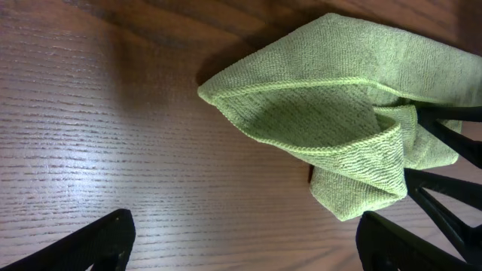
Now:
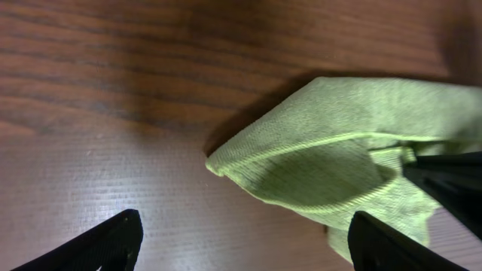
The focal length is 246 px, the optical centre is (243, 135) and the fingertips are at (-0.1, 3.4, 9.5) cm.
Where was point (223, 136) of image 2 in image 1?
[218, 64]
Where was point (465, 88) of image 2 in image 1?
[468, 54]
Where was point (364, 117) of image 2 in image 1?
[371, 64]
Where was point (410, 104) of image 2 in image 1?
[415, 61]
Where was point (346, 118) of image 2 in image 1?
[354, 61]
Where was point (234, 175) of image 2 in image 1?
[226, 110]
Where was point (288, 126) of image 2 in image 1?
[292, 60]
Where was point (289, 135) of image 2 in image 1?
[293, 70]
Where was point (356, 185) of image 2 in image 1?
[354, 132]
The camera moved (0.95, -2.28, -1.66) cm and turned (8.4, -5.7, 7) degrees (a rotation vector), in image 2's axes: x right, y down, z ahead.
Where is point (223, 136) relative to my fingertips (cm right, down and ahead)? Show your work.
Match in image 1: (218, 64)
Lens distortion: small
With the camera's turn undone = (218, 64) rotated by (-8.4, 5.7, -7) degrees = (237, 104)
Disparity in y = 104 - 136 = -32 px
Pixels from centre = 104 - 135 = -31 px
Depth = (focal length * move down - pixels from centre * move ahead) / disparity = (246 * (-2.28) - (-31) * (-1.66)) / (-32) = (-560.88 - 51.46) / (-32) = -612.34 / (-32) = 19.1 cm
Right of the camera = (x - centre x) * depth / focal length = (223 - 243) * 19.1 / 246 = -1.6 cm
Down from the camera = (y - centre y) * depth / focal length = (136 - 135) * 19.1 / 246 = 0.1 cm
From the fingertips = (right, down, depth) - fingertips = (-1.6, 0.1, 19.1) - (-0.1, 3.4, 9.5) = (-1.5, -3.3, 9.6) cm
Is that point where the fingertips would close? no
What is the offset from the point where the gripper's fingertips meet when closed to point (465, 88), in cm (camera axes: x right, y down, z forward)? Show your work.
Match in image 1: (468, 54)
Lens distortion: small
With the camera's turn undone = (468, 54) rotated by (-8.4, 5.7, -7) degrees = (495, 57)
Disparity in y = 57 - 88 = -31 px
Pixels from centre = 57 - 135 = -78 px
Depth = (focal length * move down - pixels from centre * move ahead) / disparity = (246 * (-2.28) - (-78) * (-1.66)) / (-31) = (-560.88 - 129.48) / (-31) = -690.36 / (-31) = 22.3 cm
Right of the camera: about 20.5 cm
Down from the camera: about -4.4 cm
From the fingertips = (right, down, depth) - fingertips = (20.5, -4.4, 22.3) - (-0.1, 3.4, 9.5) = (20.6, -7.8, 12.8) cm
Is that point where the fingertips would close? no
